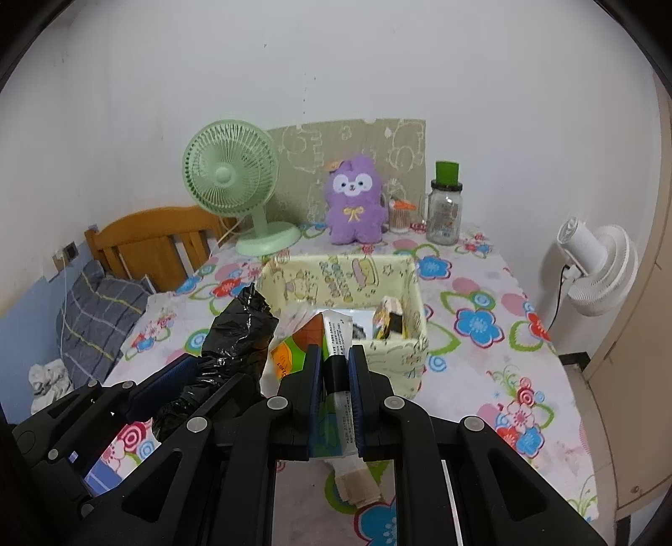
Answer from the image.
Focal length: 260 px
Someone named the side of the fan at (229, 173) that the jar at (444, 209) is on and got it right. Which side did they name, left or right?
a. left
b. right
b

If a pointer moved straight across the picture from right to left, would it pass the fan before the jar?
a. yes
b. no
b

